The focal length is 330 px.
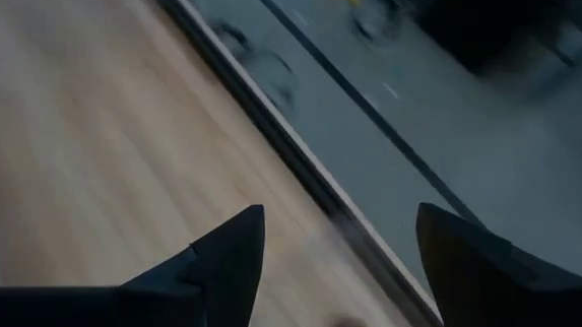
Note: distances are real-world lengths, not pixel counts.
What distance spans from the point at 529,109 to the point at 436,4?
86.9cm

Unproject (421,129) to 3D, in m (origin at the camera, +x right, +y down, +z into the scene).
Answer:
(0.655, -0.171, 1.643)

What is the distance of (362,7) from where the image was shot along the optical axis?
2.043 meters

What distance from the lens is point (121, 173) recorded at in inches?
13.56

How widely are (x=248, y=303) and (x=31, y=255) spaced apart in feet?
0.967

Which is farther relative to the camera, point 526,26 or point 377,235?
point 526,26

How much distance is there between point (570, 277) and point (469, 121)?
6.431 ft

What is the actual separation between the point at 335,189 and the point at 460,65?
2028 millimetres

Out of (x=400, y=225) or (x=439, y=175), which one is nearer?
(x=400, y=225)

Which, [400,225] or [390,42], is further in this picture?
[390,42]

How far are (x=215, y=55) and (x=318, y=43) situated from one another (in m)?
1.474

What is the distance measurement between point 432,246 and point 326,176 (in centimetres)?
29.8

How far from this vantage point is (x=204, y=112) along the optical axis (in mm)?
407

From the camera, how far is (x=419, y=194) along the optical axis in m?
1.435

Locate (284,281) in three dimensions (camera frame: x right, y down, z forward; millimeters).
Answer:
(-6, 117, 328)

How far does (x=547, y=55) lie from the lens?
2.084 m

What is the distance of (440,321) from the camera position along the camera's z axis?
332 millimetres

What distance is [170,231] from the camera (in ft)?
1.074

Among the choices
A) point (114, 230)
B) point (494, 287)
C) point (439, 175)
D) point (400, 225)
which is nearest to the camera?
point (494, 287)

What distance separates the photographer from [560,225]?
1548mm

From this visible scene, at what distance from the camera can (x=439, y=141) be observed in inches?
64.29

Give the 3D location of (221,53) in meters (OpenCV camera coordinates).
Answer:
(-0.092, -0.147, 0.444)

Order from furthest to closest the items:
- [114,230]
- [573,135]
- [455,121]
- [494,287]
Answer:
[573,135]
[455,121]
[114,230]
[494,287]
